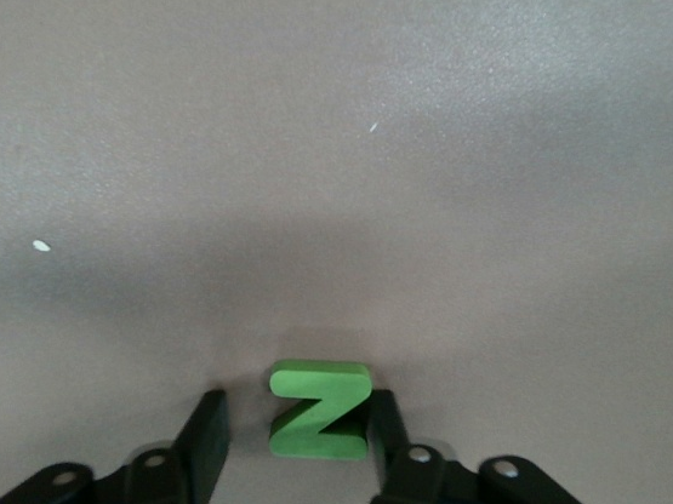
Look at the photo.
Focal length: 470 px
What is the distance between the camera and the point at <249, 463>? 16.1 cm
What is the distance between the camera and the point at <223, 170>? 14.3 cm
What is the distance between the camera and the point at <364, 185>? 14.4 cm
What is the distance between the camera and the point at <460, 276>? 14.9 cm
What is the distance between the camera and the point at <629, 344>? 15.4 cm
